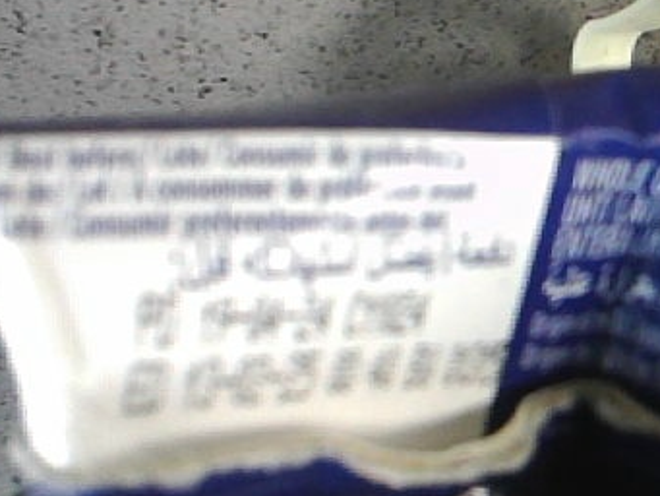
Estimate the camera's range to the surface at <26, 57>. 26.6 centimetres.
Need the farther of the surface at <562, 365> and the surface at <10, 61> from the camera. The surface at <10, 61>.
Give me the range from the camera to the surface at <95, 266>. 5.9 centimetres.
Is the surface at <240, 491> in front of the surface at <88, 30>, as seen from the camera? Yes.
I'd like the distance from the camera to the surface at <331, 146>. 6.0 centimetres.
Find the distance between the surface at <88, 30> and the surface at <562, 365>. 22.1 centimetres.
